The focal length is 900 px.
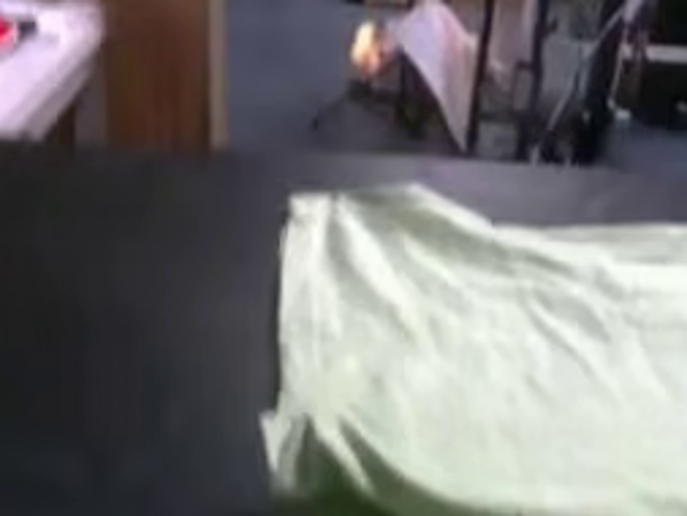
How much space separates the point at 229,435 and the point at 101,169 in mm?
279

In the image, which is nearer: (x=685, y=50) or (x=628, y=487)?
(x=628, y=487)

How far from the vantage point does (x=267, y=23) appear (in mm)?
5240

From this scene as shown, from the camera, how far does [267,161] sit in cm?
57.7

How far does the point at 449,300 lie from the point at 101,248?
0.571ft

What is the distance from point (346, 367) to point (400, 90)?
3.242 meters

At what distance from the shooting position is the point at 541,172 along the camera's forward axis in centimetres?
59.9

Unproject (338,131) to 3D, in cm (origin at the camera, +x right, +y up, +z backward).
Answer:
(-2.5, 47.0, -343.1)

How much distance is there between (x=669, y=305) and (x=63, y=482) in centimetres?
29.0

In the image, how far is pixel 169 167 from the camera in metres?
0.556

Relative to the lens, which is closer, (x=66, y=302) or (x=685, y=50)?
(x=66, y=302)

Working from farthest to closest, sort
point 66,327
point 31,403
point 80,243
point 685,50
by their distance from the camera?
point 685,50 > point 80,243 > point 66,327 > point 31,403

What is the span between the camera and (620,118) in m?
3.882

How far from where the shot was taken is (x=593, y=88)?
2.279 meters

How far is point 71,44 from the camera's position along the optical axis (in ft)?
2.873

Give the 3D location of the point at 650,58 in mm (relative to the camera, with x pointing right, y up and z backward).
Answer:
(1305, 842, -3912)

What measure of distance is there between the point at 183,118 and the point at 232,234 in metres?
0.645

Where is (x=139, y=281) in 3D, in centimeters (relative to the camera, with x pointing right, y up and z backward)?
(-9.6, -1.1, -41.8)

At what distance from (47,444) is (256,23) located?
202.08 inches

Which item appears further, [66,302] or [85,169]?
[85,169]

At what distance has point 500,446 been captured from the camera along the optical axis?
31.8cm

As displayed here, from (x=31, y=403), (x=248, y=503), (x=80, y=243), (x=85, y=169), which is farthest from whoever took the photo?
(x=85, y=169)

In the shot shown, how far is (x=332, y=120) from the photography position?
138.96 inches
